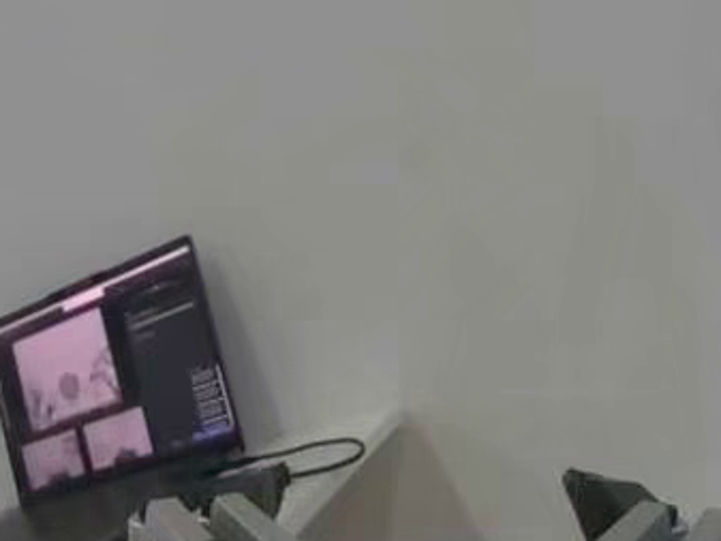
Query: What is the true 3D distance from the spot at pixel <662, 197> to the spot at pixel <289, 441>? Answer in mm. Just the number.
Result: 469
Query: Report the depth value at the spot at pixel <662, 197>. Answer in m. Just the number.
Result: 0.649
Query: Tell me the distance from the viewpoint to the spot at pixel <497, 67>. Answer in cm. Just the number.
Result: 71.0
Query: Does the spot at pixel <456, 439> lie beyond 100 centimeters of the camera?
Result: No
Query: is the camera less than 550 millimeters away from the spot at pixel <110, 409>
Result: No
